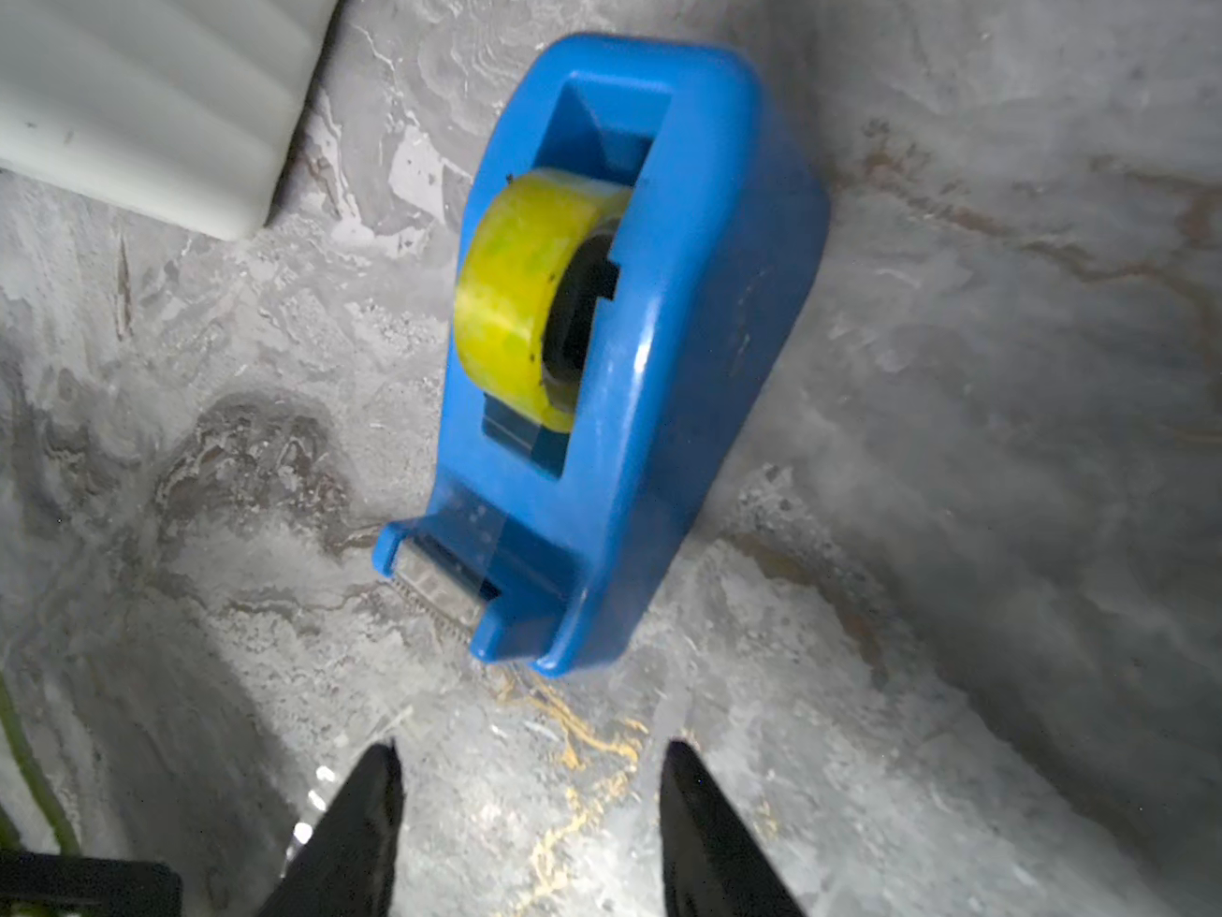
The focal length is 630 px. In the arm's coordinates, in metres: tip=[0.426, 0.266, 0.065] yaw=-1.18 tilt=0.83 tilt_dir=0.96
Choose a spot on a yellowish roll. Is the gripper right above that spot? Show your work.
Yellowish roll: at (524, 293)
Where the gripper would land: (657, 713)
Gap right in the image ≈ 0.003 m
Gap up in the image ≈ 0.070 m
Image right, in the arm's axes = (cos(yaw), sin(yaw)) = (cos(-1.18), sin(-1.18)) = (0.381, -0.925)
Image up, in the arm's axes = (-sin(yaw), cos(yaw)) = (0.925, 0.381)
Move = gap right × image right + gap up × image up = 0.003 × (0.381, -0.925) + 0.070 × (0.925, 0.381) = (0.066, 0.024) m
Goal = tip + move = (0.426, 0.266) + (0.066, 0.024) = (0.492, 0.290) m
Length of the move = √(0.066² + 0.024²) = 0.070 m
Lined up (within 0.02 m)? 0.070 ≥ 0.02, so no
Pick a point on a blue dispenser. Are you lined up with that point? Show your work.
Blue dispenser: at (691, 341)
Where the gripper would land: (657, 713)
Gap right in the image ≈ 0.024 m
Gap up in the image ≈ 0.065 m
Image right, in the arm's axes = (cos(yaw), sin(yaw)) = (cos(-1.18), sin(-1.18)) = (0.381, -0.925)
Image up, in the arm's axes = (-sin(yaw), cos(yaw)) = (0.925, 0.381)
Move = gap right × image right + gap up × image up = 0.024 × (0.381, -0.925) + 0.065 × (0.925, 0.381) = (0.069, 0.003) m
Goal = tip + move = (0.426, 0.266) + (0.069, 0.003) = (0.495, 0.269) m
Length of the move = √(0.069² + 0.003²) = 0.069 m
Lined up (within 0.02 m)? 0.069 ≥ 0.02, so no
